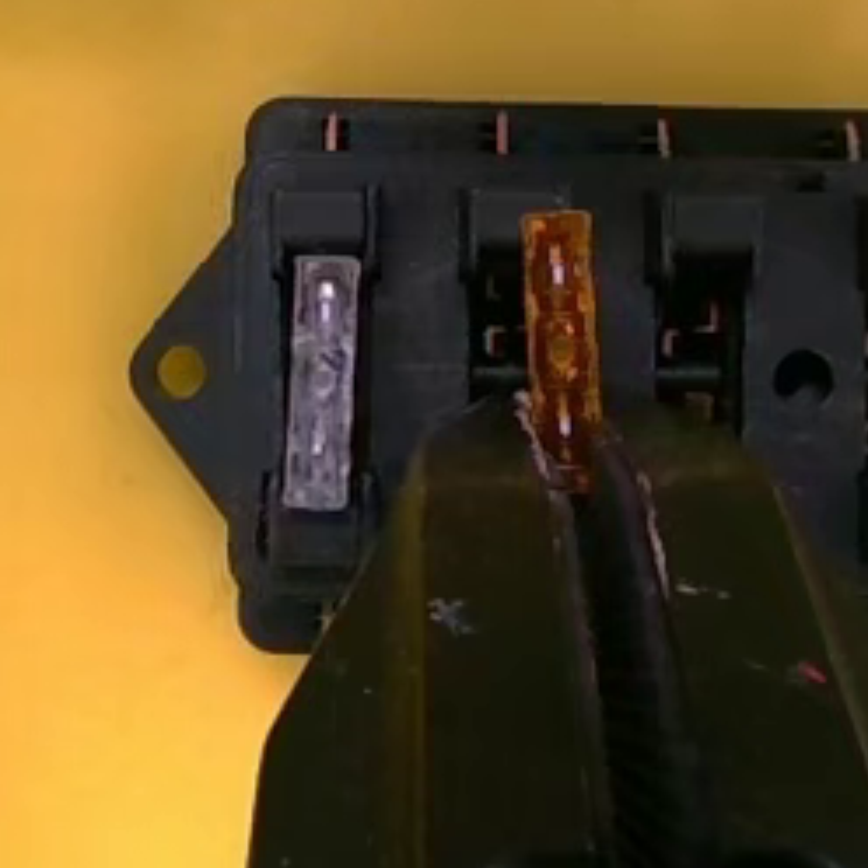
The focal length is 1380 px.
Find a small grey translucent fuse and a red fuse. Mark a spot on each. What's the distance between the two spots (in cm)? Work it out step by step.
Small grey translucent fuse: pixel (320, 379), depth ≈ 10.0 cm
Red fuse: pixel (554, 239), depth ≈ 9.7 cm
Difference across the image ≈ 1.9 cm
Depth difference = 10.0 - 9.7 = 0.3 cm
Distance = sqrt(difference across the image^2 + depth difference^2) = sqrt(1.9^2 + 0.3^2) = 1.9 cm
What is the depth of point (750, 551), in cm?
7.4
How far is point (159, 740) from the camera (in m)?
0.123
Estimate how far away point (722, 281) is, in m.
0.106
